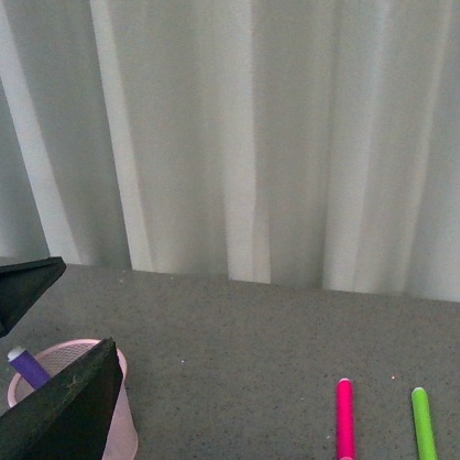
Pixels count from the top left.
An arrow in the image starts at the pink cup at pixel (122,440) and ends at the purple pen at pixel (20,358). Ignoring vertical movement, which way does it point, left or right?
Left.
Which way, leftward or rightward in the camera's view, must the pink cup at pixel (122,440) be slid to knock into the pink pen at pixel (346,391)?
Rightward.
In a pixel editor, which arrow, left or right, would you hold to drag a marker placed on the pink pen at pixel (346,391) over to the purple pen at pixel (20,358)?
Left.
